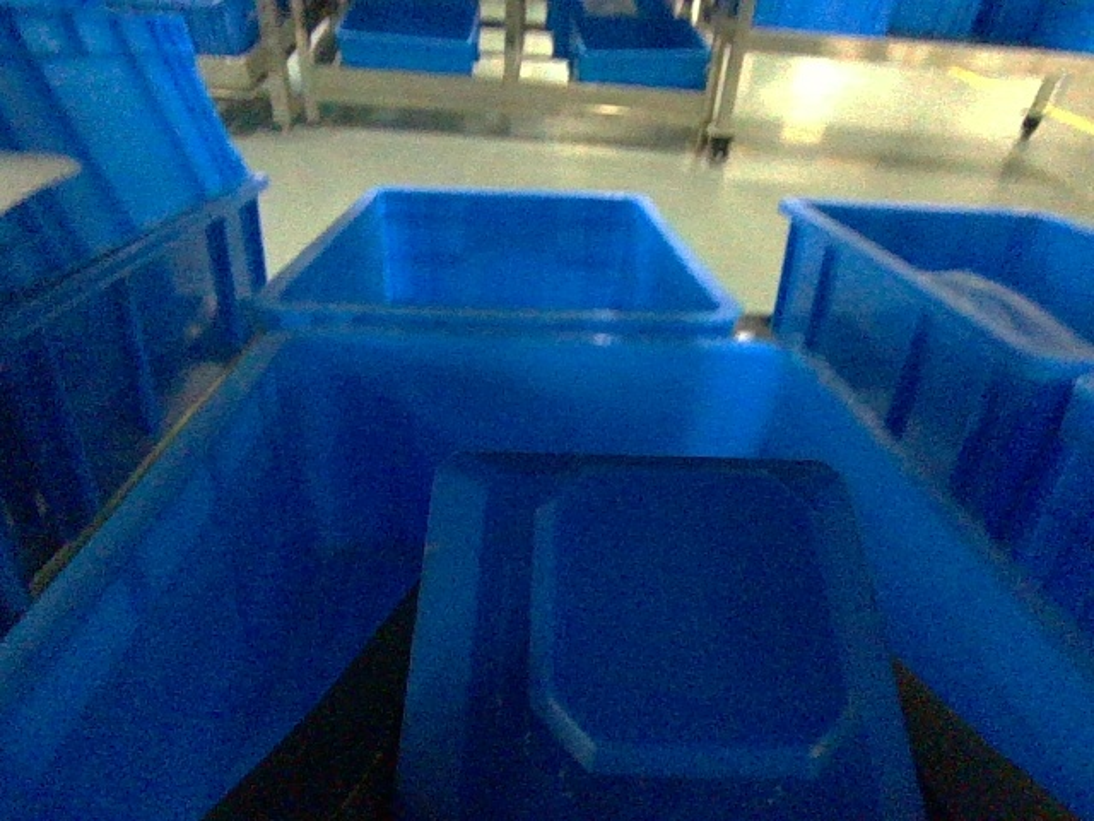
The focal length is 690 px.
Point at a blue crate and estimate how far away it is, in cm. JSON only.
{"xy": [447, 272], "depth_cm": 82.4}
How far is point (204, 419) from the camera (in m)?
0.311
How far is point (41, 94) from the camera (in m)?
0.467
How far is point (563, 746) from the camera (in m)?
0.061
